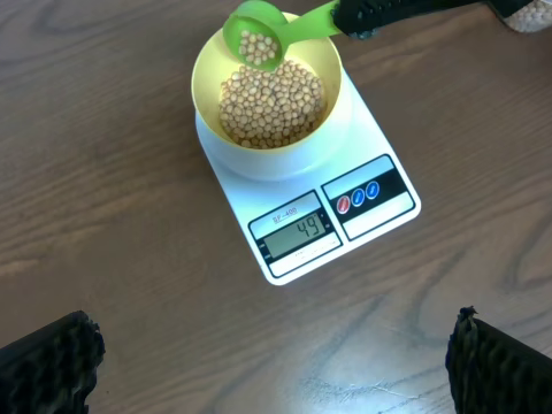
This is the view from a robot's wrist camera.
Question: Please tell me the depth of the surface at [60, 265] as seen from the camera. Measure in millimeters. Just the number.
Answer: 359

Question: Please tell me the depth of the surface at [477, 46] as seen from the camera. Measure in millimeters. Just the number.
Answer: 368

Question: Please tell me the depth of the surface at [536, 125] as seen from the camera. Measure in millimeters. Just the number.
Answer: 346

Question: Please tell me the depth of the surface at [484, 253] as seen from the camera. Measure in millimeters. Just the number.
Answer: 327

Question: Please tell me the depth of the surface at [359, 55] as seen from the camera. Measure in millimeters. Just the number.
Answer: 377

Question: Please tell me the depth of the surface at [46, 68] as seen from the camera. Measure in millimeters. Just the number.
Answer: 408

